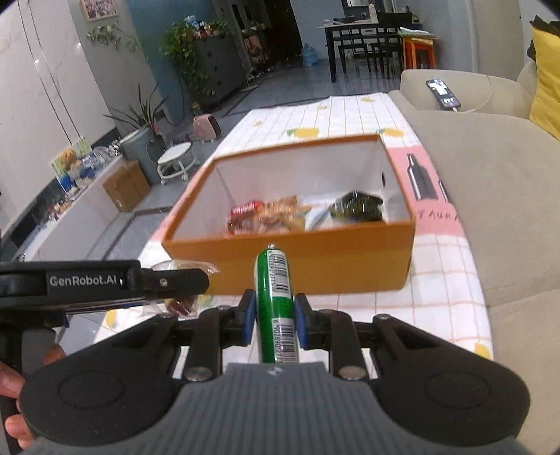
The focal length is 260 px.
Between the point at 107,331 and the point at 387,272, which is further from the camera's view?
the point at 107,331

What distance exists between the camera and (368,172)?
16.60 inches

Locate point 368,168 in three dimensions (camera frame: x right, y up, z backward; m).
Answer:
(0.156, 0.115, -0.417)

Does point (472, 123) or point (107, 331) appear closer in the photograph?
point (107, 331)

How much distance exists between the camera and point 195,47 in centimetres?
229.6

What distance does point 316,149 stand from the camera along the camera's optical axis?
16.17 inches

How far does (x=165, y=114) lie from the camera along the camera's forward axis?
93.98 inches

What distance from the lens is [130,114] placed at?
187.8 cm

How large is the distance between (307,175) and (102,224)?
62.66 inches

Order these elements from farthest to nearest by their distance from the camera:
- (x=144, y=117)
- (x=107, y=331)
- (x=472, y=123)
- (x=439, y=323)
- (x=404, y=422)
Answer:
(x=144, y=117) → (x=472, y=123) → (x=107, y=331) → (x=439, y=323) → (x=404, y=422)

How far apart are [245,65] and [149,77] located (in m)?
2.35

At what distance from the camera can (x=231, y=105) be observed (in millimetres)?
2923

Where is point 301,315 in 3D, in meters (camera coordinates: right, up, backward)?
(0.010, -0.033, -0.106)

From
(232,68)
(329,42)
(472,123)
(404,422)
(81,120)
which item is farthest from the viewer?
(232,68)

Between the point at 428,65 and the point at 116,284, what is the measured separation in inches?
113.91

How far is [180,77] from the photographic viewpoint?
8.244 ft

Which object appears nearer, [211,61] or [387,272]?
[387,272]

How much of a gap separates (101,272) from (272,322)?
87 mm

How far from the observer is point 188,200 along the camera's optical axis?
0.37m

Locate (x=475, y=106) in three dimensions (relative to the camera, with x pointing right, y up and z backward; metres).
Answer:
(0.695, 0.453, -0.637)

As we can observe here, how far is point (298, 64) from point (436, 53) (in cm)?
312.4

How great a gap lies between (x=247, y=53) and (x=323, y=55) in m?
1.46

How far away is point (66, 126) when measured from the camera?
1315 mm
